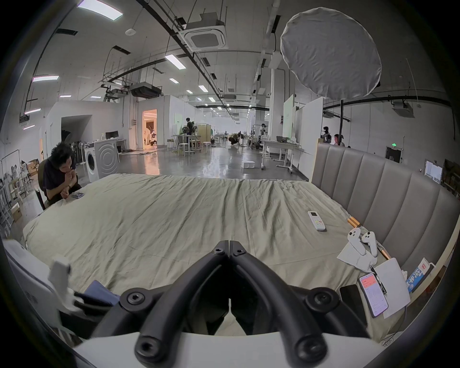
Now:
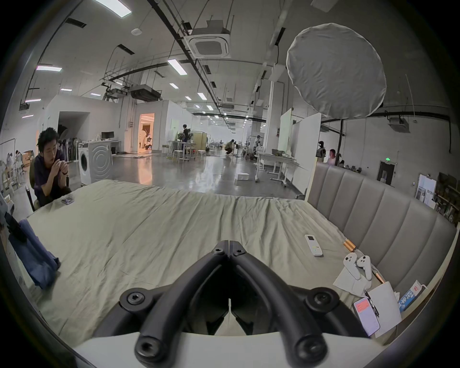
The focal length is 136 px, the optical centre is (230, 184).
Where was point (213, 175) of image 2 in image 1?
[220, 165]
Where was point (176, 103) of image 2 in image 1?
[178, 97]
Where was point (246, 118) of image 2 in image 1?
[250, 107]
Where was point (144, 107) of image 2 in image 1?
[146, 104]
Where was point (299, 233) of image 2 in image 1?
[302, 209]
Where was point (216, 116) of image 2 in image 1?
[219, 108]
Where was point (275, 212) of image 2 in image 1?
[278, 192]
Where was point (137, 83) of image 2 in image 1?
[136, 81]
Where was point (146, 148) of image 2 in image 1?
[152, 144]
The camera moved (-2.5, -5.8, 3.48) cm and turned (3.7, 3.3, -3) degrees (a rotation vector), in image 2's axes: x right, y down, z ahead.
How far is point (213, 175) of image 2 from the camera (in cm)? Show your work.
In image 1: (220, 165)
Lens distortion: small
Without the rotation = (220, 165) rotated by (-3.7, -3.3, 3) degrees = (213, 173)
Disparity in y = 173 − 175 = -2 px, too small to triangulate
Depth by eye ≈ 370.4 cm
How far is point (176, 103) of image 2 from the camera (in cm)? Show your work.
In image 1: (178, 97)
Lens distortion: too large to triangulate
Depth by eye ≈ 677.8 cm
